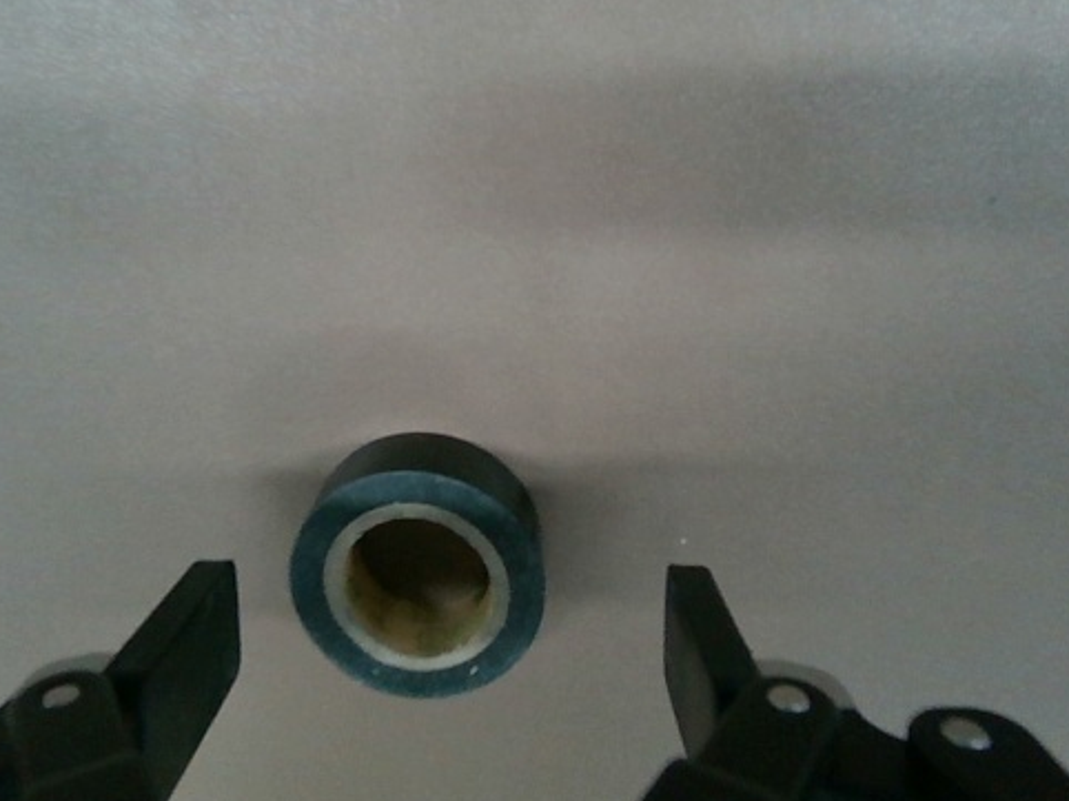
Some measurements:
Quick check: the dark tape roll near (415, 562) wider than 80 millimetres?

No

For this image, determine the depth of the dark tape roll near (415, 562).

190 millimetres

